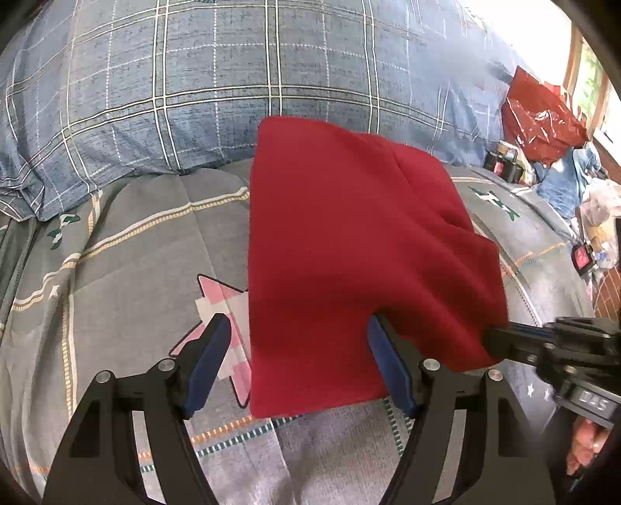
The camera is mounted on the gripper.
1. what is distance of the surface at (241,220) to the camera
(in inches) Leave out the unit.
8.7
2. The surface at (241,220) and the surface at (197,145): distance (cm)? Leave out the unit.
15.3
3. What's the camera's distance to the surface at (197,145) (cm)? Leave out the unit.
27.9
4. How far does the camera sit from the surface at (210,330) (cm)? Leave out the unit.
9.2
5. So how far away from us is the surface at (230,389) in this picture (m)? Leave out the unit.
0.126
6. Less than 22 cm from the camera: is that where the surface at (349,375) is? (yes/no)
Yes
